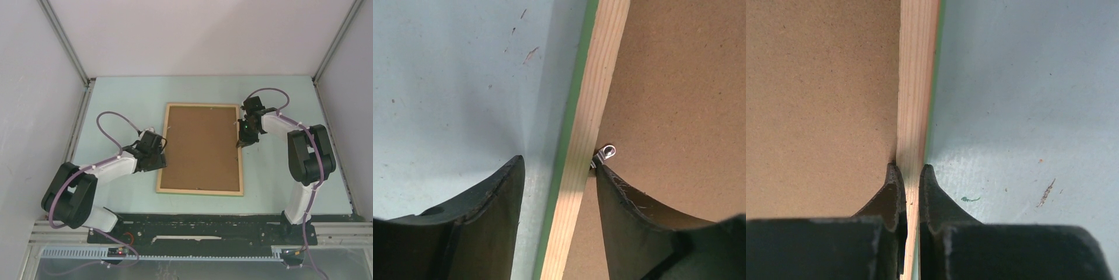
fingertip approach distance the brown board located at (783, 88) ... 0.040m
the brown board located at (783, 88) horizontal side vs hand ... Left
